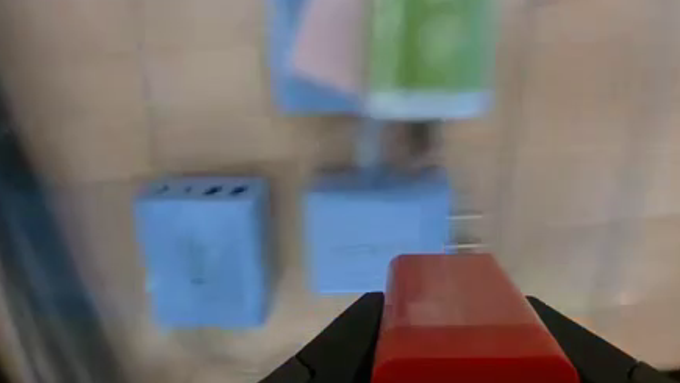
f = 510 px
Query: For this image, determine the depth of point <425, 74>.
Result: 11.8 cm
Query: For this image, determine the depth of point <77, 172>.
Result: 22.6 cm
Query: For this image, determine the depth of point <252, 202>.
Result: 19.5 cm
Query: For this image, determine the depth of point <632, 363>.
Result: 6.7 cm
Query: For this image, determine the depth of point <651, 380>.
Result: 6.2 cm
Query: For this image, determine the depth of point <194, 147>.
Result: 21.9 cm
